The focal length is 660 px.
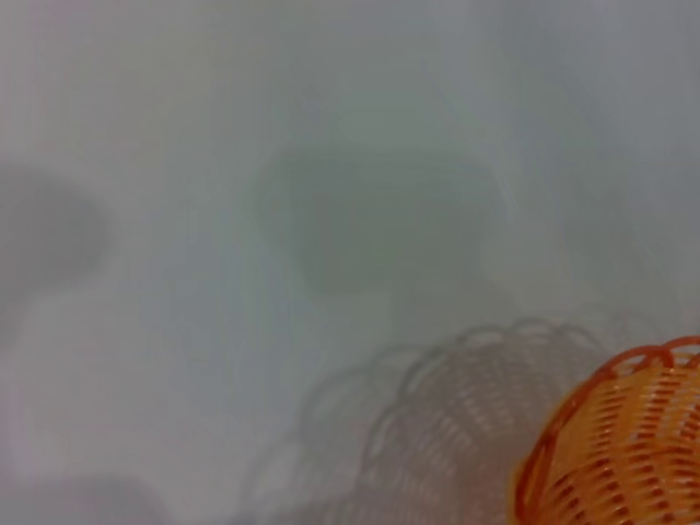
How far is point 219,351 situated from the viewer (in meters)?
0.204

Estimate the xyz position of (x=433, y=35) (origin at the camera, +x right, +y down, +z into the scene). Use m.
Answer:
(0.040, -0.101, 0.295)

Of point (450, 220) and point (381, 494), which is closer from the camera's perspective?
point (381, 494)

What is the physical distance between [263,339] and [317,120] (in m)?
0.086

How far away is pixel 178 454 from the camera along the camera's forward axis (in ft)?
0.621

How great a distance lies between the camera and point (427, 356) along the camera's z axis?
0.249 m

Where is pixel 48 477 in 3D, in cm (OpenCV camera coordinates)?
(-7.4, 5.4, 17.0)

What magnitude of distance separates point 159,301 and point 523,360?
155mm

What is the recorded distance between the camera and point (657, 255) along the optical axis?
354mm

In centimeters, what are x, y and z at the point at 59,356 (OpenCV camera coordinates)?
(-7.5, 2.4, 17.8)

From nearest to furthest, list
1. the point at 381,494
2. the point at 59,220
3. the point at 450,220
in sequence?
1. the point at 59,220
2. the point at 381,494
3. the point at 450,220

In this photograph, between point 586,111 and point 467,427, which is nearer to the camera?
point 467,427

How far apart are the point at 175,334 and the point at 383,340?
0.253 feet

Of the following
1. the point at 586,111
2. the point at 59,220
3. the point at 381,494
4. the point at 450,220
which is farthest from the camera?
the point at 586,111

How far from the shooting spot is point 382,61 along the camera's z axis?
0.898 feet

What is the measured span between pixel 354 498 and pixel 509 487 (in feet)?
0.229

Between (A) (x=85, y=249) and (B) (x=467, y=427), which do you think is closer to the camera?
(A) (x=85, y=249)

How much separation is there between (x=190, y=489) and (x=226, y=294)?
58 mm

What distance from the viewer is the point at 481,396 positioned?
0.259 metres

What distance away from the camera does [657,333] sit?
337 mm

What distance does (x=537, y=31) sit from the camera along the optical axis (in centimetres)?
34.1

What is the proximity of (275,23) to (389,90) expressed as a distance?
54 mm

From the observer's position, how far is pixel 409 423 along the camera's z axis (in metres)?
0.237
